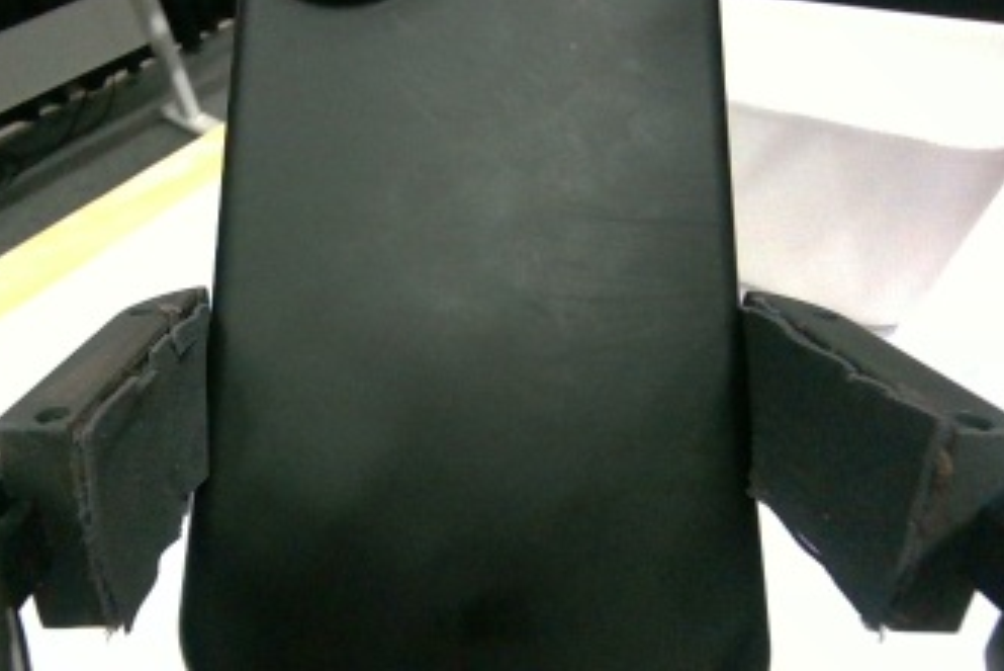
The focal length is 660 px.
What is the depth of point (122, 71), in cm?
212.3
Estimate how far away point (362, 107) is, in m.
0.10
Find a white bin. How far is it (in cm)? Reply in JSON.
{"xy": [884, 159], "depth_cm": 23.2}
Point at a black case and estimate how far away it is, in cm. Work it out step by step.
Position in the image: (474, 508)
Opposite edges: (216, 305), (735, 305)
Size in the image = 735 − 216 = 519 px
True size ≈ 7.5 cm
Distance from the camera = focal length × true size ÷ size in the image = 660 × 7.5 ÷ 519 = 9.5 cm
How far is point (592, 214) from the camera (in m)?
0.10
